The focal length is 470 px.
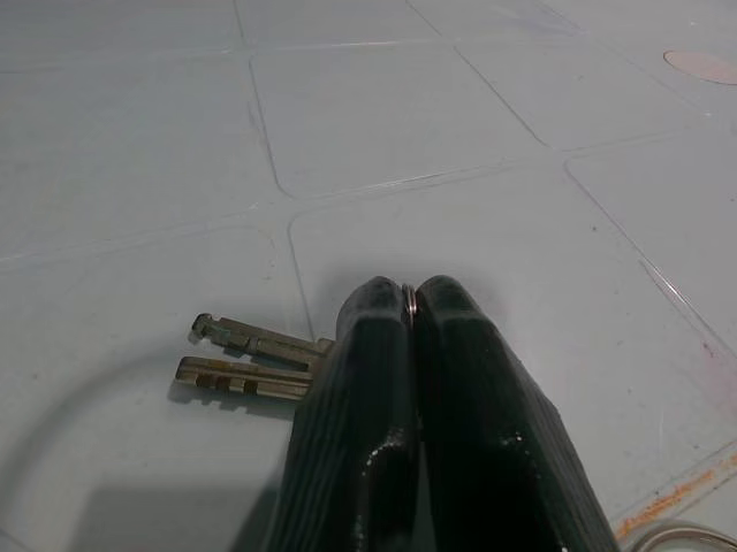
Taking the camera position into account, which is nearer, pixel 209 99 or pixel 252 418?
pixel 252 418

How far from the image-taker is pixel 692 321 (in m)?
0.125

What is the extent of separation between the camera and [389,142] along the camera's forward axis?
16.4cm

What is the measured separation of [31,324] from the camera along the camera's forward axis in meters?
0.101

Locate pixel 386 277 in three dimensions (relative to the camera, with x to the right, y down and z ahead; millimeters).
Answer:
(5, 2, 119)

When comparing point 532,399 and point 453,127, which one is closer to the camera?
point 532,399

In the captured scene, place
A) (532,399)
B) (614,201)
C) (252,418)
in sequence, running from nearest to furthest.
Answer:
(532,399) < (252,418) < (614,201)

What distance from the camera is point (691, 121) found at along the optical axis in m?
0.209

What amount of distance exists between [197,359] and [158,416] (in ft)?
0.047

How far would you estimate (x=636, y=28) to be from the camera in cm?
30.0

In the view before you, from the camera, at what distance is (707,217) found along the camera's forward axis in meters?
0.156

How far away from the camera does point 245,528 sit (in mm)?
85

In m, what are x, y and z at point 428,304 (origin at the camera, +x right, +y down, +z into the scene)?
(0.013, 0.007, 0.094)

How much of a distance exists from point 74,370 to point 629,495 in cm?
11.3

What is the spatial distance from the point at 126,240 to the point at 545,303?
4.31 inches

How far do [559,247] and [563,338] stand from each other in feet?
0.105

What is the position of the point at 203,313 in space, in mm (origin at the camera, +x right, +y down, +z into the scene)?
(-36, 10, 105)

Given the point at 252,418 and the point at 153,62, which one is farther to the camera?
the point at 153,62

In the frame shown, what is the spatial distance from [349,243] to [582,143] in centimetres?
11.2

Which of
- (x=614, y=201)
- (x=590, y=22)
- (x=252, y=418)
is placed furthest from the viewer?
(x=590, y=22)

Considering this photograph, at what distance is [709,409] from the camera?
0.107 metres

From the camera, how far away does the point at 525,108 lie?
19.7cm

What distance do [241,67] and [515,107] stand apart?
0.115 metres
